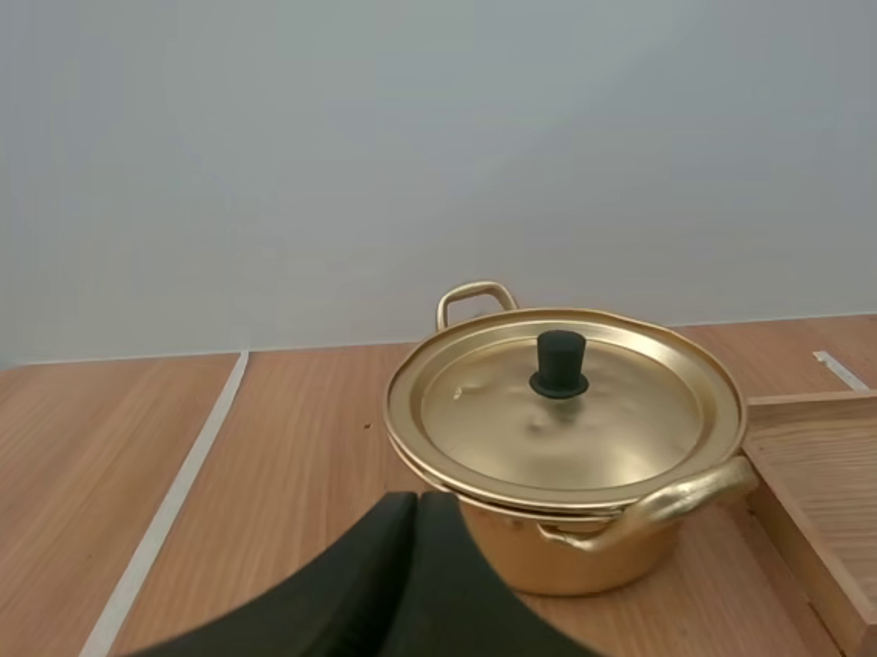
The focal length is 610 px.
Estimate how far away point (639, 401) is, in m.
0.282
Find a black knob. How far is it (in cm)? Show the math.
Position in the image: (558, 378)
Edge pixels: (558, 330), (558, 398)
Size in the image = 398 - 330 = 68 px
True size: about 3.2 cm
Distance from the camera = focal length * true size / size in the image = 610 * 3.2 / 68 = 28.7 cm
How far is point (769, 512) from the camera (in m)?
0.301
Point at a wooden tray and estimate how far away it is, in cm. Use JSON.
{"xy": [860, 502], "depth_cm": 31.1}
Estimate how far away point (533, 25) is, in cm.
39.0
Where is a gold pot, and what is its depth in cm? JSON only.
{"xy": [578, 427], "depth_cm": 26.3}
